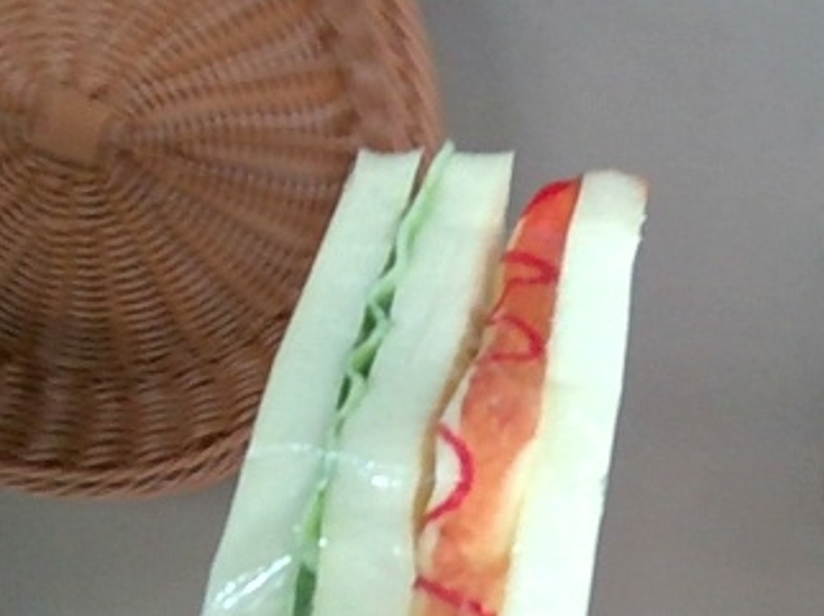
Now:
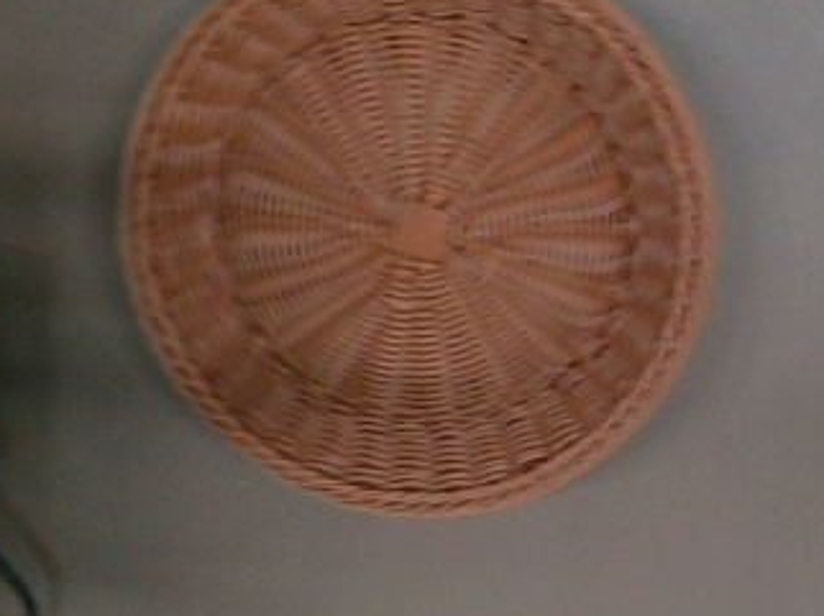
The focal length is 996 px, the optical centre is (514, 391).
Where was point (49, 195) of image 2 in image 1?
out of view
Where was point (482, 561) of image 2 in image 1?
[180, 556]
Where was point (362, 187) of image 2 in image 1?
out of view
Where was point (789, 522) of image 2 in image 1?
hidden
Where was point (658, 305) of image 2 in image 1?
hidden
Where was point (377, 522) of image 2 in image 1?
[44, 503]
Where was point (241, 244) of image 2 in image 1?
out of view
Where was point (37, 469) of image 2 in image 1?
out of view
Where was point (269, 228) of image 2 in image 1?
out of view
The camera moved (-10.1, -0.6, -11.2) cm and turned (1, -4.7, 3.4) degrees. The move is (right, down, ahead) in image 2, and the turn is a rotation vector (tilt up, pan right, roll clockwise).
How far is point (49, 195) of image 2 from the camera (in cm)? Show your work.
Match in image 1: out of view, so can't triangulate
Depth by eye ≈ 54.0 cm
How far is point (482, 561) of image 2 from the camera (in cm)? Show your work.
Match in image 1: (180, 556)
Lens distortion: small
Without the rotation = (180, 556) rotated by (-1, 4.7, -3.4) degrees = (278, 587)
Shift in x = 278 - 482 = -204 px
Pixels from centre = 278 - 514 = -236 px
Depth = (focal length × move right - pixels from centre × move ahead) / shift = (996 × (-10.1) - (-236) × (-11.2)) / (-204) = (-10059.6 - 2643.2) / (-204) = -12702.8 / (-204) = 62.3 cm
